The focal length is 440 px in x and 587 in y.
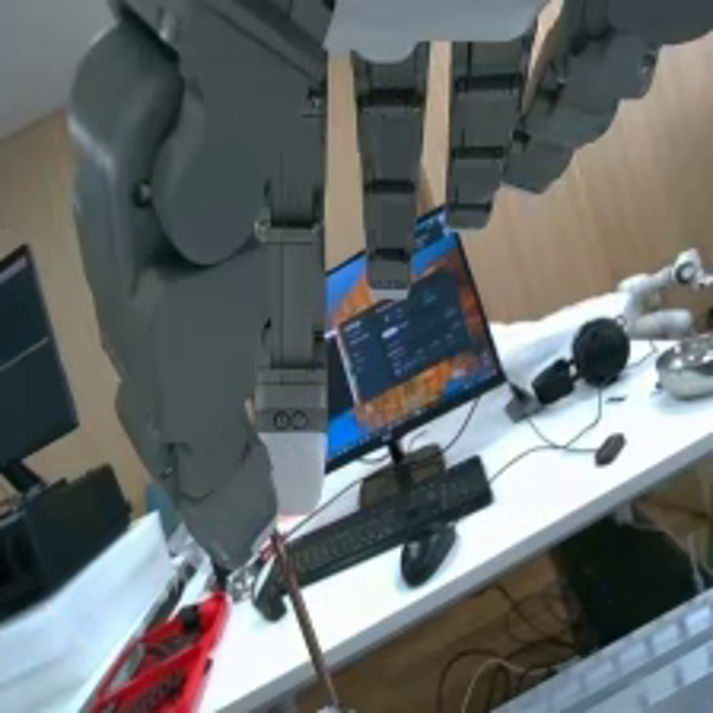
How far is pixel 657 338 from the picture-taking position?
236.8cm

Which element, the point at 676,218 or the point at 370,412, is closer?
the point at 370,412

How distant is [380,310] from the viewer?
3.239ft

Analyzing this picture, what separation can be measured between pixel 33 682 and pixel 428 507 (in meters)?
0.803

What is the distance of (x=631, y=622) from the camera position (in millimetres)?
764

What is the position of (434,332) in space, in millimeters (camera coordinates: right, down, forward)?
(161, -38, 964)

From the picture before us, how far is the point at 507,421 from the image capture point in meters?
1.001

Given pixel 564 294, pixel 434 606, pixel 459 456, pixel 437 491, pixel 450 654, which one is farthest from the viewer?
pixel 564 294

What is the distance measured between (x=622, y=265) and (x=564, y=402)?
2.161 metres

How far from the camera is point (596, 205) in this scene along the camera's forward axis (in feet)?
8.728

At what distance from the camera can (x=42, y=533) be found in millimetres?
878

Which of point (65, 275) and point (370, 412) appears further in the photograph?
point (65, 275)

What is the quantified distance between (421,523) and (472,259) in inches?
78.12

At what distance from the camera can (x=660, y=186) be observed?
2681mm

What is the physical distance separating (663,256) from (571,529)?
2701mm

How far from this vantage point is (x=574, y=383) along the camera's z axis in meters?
0.987

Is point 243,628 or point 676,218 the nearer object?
point 243,628

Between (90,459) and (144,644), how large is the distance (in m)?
2.373

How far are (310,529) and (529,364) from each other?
1.931 feet

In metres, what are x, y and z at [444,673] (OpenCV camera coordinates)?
(0.305, 0.883, 1.597)

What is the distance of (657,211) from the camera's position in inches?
105.60

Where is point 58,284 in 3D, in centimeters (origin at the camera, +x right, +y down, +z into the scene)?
(-196.2, -34.4, 280.5)

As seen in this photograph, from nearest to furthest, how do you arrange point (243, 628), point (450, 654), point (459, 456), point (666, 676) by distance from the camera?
point (666, 676) → point (243, 628) → point (459, 456) → point (450, 654)
